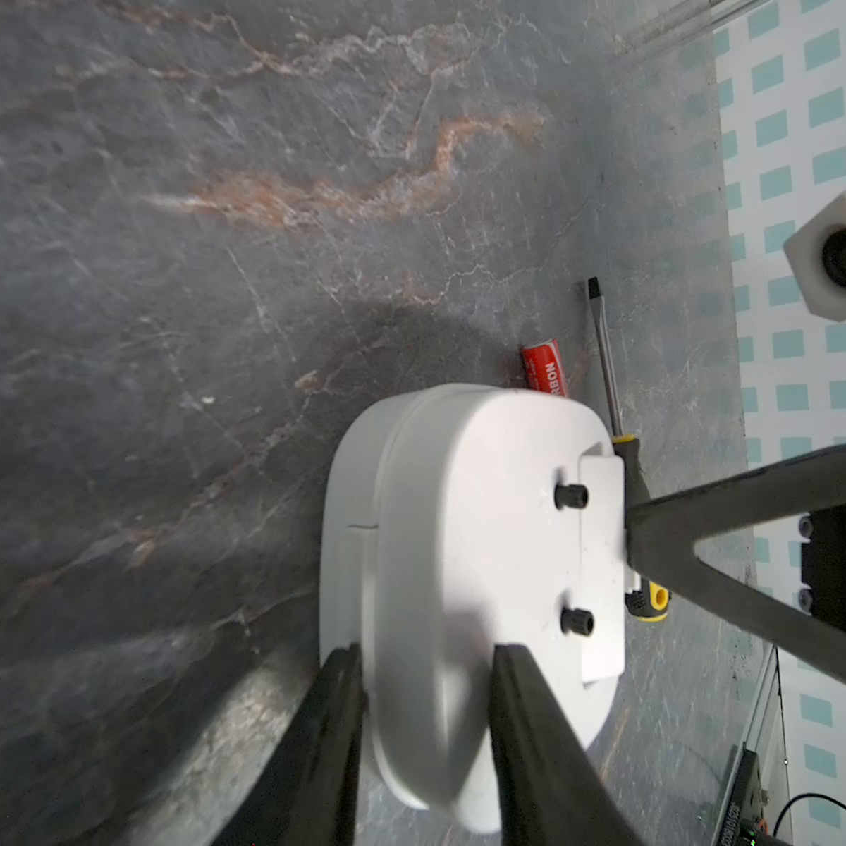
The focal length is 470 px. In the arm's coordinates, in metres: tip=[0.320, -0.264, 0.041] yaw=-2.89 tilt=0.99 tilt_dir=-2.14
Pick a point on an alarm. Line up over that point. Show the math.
Alarm: at (469, 526)
Where the gripper would land: (419, 678)
Error right in the picture ≈ 0.004 m
Error up in the picture ≈ 0.028 m
Picture right, in the arm's axes = (cos(yaw), sin(yaw)) = (cos(-2.89), sin(-2.89)) = (-0.969, -0.249)
Picture up, in the arm's axes = (-sin(yaw), cos(yaw)) = (0.249, -0.969)
Move = error right × picture right + error up × picture up = 0.004 × (-0.969, -0.249) + 0.028 × (0.249, -0.969) = (0.003, -0.028) m
Goal = tip + move = (0.320, -0.264) + (0.003, -0.028) = (0.323, -0.292) m
Distance to move = √(0.003² + (-0.028)²) = 0.028 m
Lined up before moving (within 0.02 m)? 0.028 ≥ 0.02, so no
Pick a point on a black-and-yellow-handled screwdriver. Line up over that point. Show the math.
Black-and-yellow-handled screwdriver: at (604, 359)
Where the gripper would land: (419, 678)
Error right in the picture ≈ 0.157 m
Error up in the picture ≈ 0.093 m
Picture right, in the arm's axes = (cos(yaw), sin(yaw)) = (cos(-2.89), sin(-2.89)) = (-0.969, -0.249)
Picture up, in the arm's axes = (-sin(yaw), cos(yaw)) = (0.249, -0.969)
Move = error right × picture right + error up × picture up = 0.157 × (-0.969, -0.249) + 0.093 × (0.249, -0.969) = (-0.129, -0.129) m
Goal = tip + move = (0.320, -0.264) + (-0.129, -0.129) = (0.191, -0.393) m
Distance to move = √((-0.129)² + (-0.129)²) = 0.182 m
Lined up before moving (within 0.02 m)? 0.182 ≥ 0.02, so no
